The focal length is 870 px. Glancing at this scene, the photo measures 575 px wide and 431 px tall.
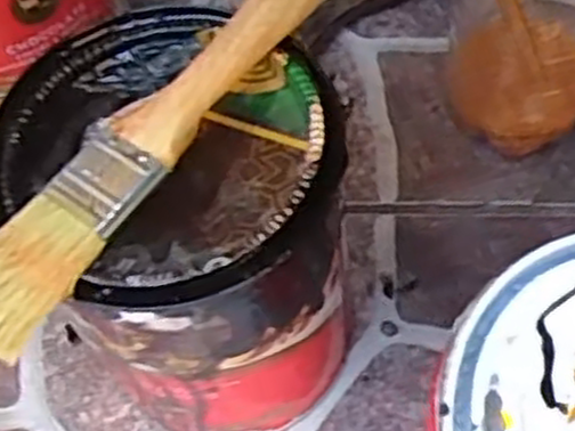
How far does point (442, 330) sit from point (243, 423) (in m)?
0.088

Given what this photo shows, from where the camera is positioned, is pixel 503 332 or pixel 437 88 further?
pixel 437 88

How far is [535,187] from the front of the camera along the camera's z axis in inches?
15.09

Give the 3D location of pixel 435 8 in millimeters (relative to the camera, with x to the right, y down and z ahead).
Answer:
(75, -106, 440)

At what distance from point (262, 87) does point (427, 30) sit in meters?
0.198

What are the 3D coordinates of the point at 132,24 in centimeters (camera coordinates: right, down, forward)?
(-4.7, -5.8, 26.9)

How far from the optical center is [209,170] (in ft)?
0.819

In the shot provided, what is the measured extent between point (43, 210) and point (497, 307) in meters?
0.119

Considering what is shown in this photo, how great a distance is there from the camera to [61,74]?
26.4 centimetres

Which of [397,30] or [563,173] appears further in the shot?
[397,30]

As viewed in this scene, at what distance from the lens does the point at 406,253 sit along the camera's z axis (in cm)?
37.4

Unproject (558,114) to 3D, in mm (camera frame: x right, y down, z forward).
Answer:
(116, -43, 367)

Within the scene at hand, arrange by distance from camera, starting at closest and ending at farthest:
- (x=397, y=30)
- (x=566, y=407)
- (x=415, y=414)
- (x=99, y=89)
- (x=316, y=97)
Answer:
(x=566, y=407) → (x=316, y=97) → (x=99, y=89) → (x=415, y=414) → (x=397, y=30)

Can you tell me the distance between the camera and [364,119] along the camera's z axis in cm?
41.0

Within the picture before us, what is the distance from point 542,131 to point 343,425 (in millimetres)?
150

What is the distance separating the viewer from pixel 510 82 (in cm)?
37.3

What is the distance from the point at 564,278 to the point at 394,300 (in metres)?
0.142

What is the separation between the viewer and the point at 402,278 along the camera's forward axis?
1.206 feet

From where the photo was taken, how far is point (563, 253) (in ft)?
0.740

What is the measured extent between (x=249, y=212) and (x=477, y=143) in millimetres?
186

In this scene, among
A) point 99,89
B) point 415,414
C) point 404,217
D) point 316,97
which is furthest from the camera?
point 404,217

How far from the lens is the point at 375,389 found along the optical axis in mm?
346
